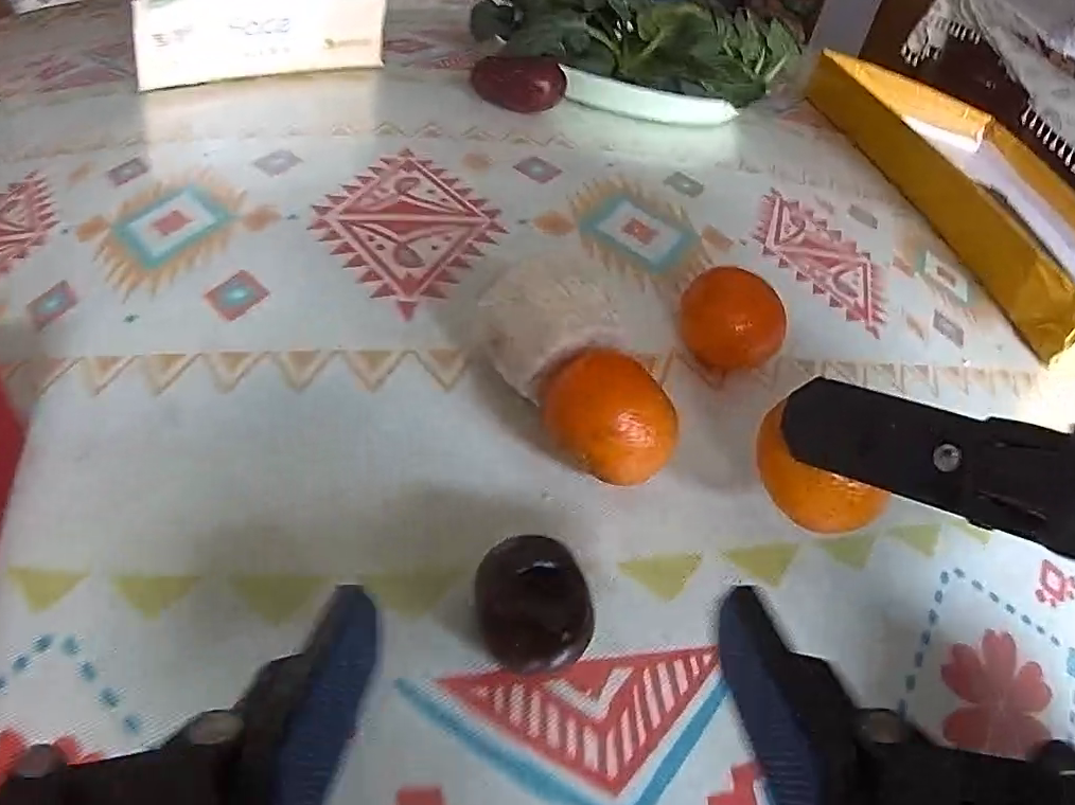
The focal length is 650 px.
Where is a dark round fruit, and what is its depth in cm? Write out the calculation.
Pixel: (532, 597)
Endpoints: (471, 617), (589, 590)
Size in pixels = √((589 - 471)² + (617 - 590)²) = 121 px
Real size ≈ 2.4 cm
Depth = focal length × real size / size in pixels = 650 × 2.4 / 121 = 12.9 cm
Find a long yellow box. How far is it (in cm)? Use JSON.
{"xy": [954, 190], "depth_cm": 31.5}
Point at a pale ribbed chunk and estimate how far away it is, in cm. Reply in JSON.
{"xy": [551, 322], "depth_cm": 16.4}
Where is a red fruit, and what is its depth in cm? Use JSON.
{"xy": [516, 84], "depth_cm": 29.3}
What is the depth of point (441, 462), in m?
0.167
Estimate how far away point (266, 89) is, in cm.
28.9
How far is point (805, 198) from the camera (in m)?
0.315
